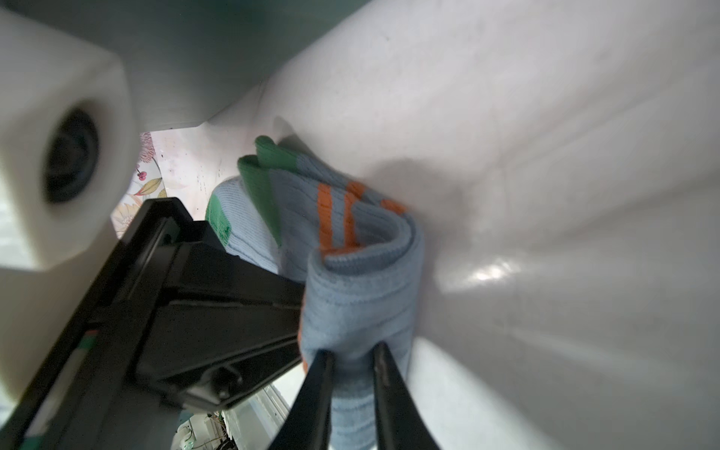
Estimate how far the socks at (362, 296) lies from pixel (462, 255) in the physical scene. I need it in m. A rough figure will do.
0.03 meters.
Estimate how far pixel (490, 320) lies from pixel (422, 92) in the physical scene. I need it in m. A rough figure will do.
0.07 meters.
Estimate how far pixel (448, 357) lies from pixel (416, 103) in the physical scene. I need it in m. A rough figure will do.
0.09 meters.
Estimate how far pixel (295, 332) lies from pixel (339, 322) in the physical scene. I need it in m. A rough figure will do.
0.02 meters.
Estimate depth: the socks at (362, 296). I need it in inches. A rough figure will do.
3 inches.
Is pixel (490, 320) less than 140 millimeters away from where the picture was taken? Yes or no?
Yes.
